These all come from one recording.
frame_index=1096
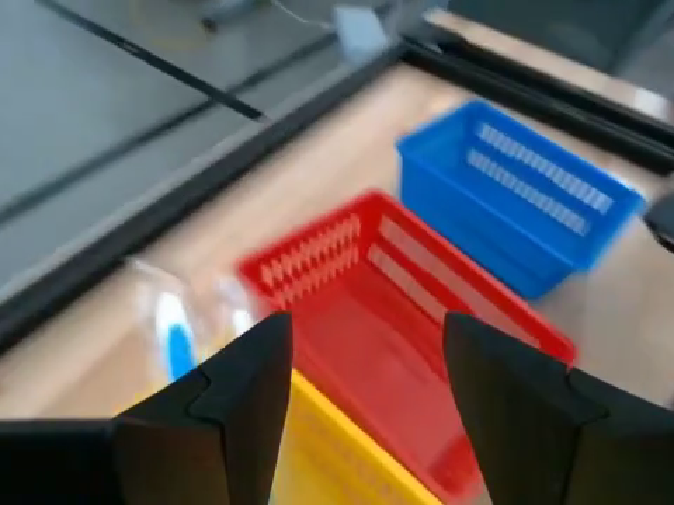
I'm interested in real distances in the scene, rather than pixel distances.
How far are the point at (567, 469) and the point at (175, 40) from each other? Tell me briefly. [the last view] About 102.8 inches, straight-line.
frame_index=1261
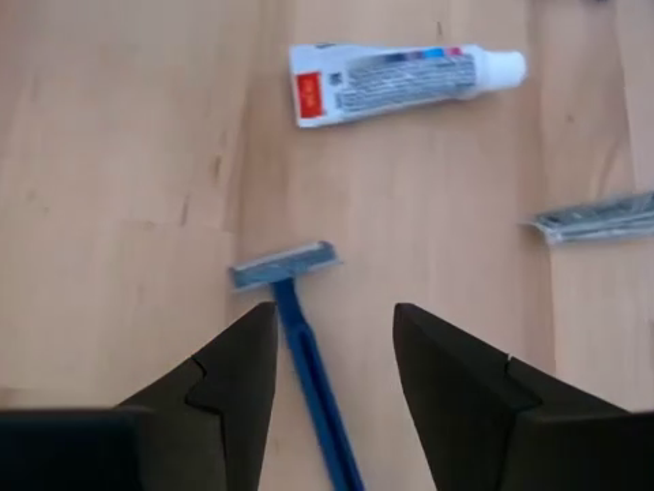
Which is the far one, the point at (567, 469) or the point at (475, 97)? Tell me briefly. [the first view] The point at (475, 97) is the farther one.
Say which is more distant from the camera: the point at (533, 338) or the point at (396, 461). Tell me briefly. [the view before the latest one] The point at (533, 338) is the farther one.
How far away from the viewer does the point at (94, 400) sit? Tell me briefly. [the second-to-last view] About 9.4 inches from the camera.
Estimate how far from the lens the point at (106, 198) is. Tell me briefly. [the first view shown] Maybe 59.1 inches.
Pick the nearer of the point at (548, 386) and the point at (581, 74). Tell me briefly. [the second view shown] The closer one is the point at (548, 386).
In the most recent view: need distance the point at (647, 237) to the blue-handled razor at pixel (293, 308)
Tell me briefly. approx 6.7 inches
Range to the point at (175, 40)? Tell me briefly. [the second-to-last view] Maybe 89.6 inches.
